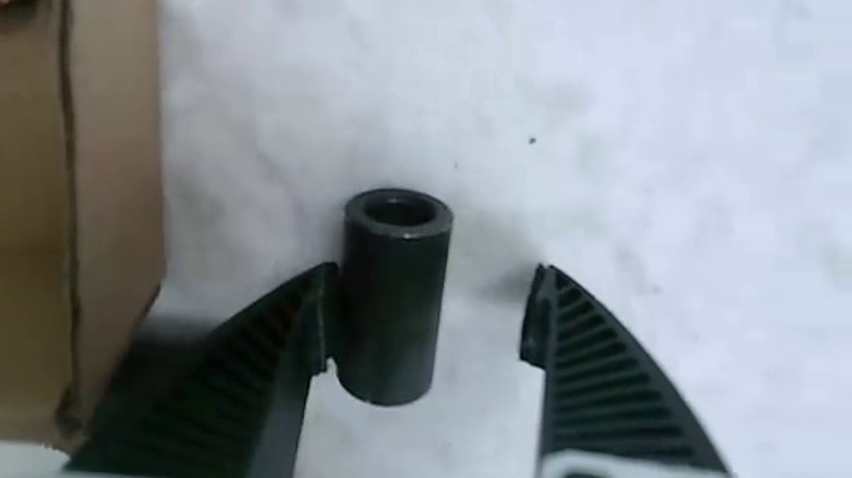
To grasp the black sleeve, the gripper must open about 1.8 cm.
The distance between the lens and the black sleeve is 11.2 cm.
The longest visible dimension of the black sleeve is 3.9 cm.
